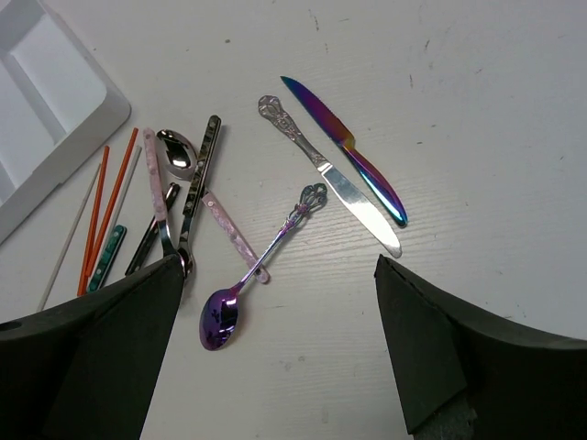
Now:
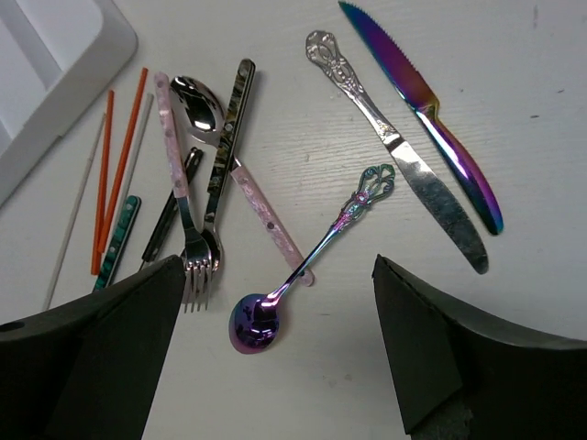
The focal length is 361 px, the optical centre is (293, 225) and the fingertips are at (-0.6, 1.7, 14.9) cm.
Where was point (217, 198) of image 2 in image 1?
[190, 219]
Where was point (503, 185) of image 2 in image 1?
[404, 191]
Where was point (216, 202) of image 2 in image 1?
[190, 222]
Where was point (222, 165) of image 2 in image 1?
[195, 192]
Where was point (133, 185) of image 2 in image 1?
[120, 218]
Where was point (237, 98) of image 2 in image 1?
[207, 142]
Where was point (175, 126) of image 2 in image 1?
[158, 166]
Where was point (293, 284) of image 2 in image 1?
[252, 282]
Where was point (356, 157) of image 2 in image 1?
[297, 180]
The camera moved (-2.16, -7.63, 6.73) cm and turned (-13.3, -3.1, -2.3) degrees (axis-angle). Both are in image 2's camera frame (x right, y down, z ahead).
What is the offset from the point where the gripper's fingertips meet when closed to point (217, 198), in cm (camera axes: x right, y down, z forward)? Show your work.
In image 1: (190, 219)
Lens distortion: small
Without the rotation = (190, 219) rotated by (13.3, 3.1, 2.3) degrees = (210, 130)
Disparity in y = 130 − 198 = -68 px
Pixels from centre = 130 − 225 = -95 px
Depth = (focal length × move down − pixels from centre × move ahead) / disparity = (361 × (-7.63) − (-95) × 6.73) / (-68) = (-2754.43 − (-639.35)) / (-68) = -2115.08 / (-68) = 31.1 cm
Right of the camera = (x − centre x) × depth / focal length = (217 − 293) × 31.1 / 361 = -6.5 cm
Down from the camera = (y − centre y) × depth / focal length = (198 − 225) × 31.1 / 361 = -2.3 cm
Offset = (right, down, depth) − fingertips = (-6.5, -2.3, 31.1) − (-0.6, 1.7, 14.9) = (-5.9, -4.0, 16.2) cm
Is that point where the fingertips would close? no
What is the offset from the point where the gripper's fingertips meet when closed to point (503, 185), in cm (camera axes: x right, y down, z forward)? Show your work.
In image 1: (404, 191)
Lens distortion: small
Without the rotation = (404, 191) rotated by (13.3, 3.1, 2.3) degrees = (435, 107)
Disparity in y = 107 − 185 = -78 px
Pixels from centre = 107 − 225 = -118 px
Depth = (focal length × move down − pixels from centre × move ahead) / disparity = (361 × (-7.63) − (-118) × 6.73) / (-78) = (-2754.43 − (-794.14)) / (-78) = -1960.29 / (-78) = 25.1 cm
Right of the camera ≈ 14.8 cm
Down from the camera ≈ -2.8 cm
Offset = (right, down, depth) − fingertips = (14.8, -2.8, 25.1) − (-0.6, 1.7, 14.9) = (15.4, -4.5, 10.2) cm
Is that point where the fingertips would close? no
